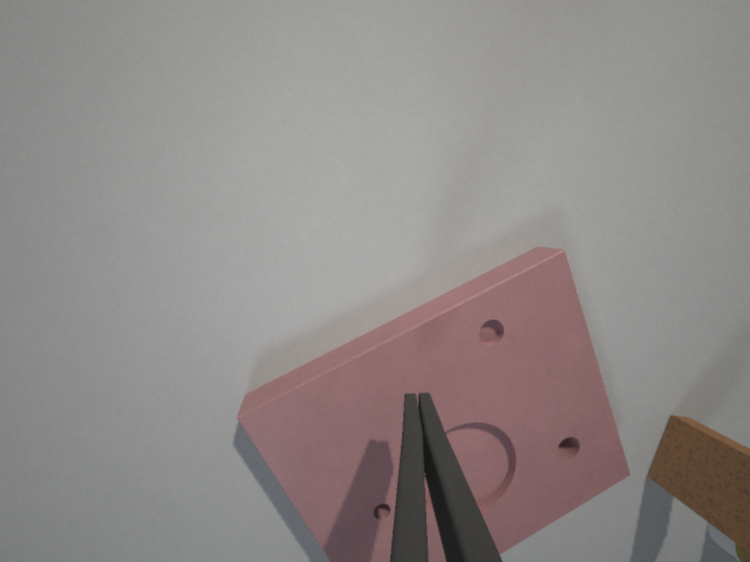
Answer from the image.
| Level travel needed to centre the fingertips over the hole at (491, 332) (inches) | 2 |
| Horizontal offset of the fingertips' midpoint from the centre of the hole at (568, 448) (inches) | 4 |
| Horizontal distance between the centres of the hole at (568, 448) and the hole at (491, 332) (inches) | 3 |
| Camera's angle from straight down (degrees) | 15 |
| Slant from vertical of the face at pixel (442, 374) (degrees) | 90 |
